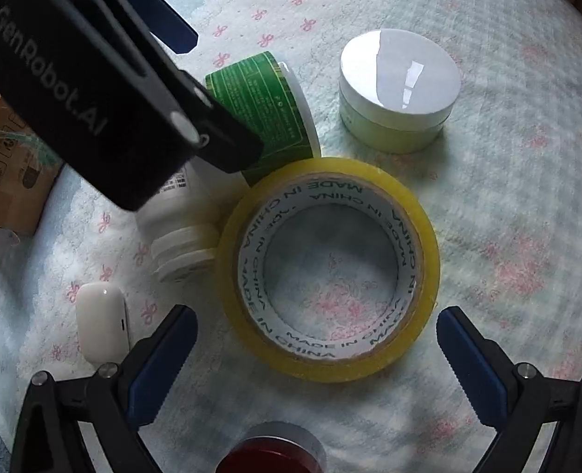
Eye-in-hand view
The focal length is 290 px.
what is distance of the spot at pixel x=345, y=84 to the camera 12.9 centimeters.
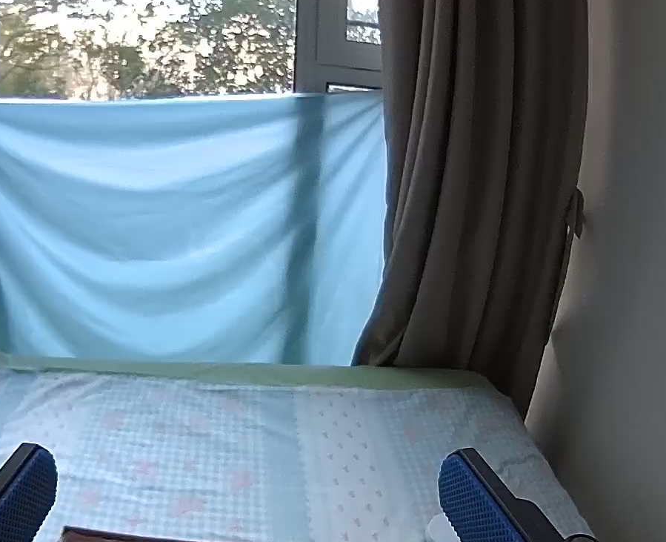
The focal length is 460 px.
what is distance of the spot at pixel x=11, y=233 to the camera 103.4 centimeters.
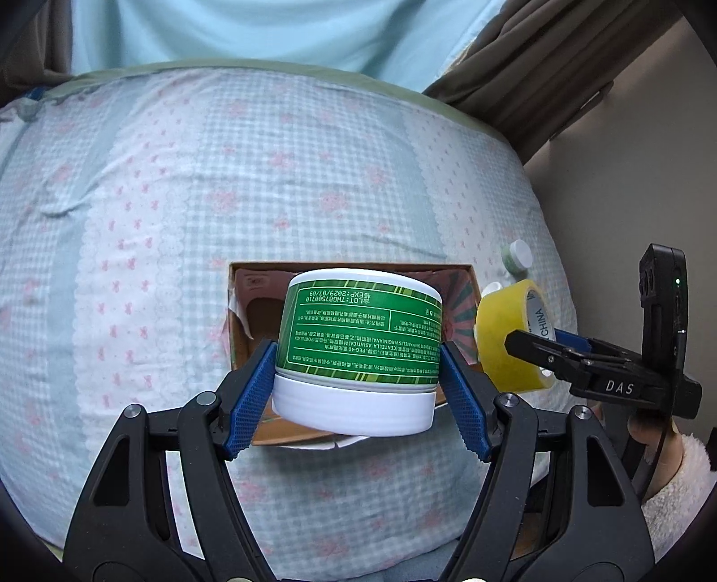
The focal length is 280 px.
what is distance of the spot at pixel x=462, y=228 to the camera 52.2 centimeters.
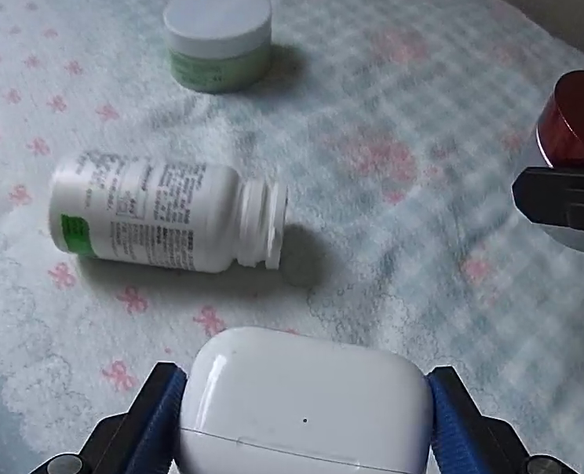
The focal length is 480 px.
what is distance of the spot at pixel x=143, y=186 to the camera 19.4 centimeters.
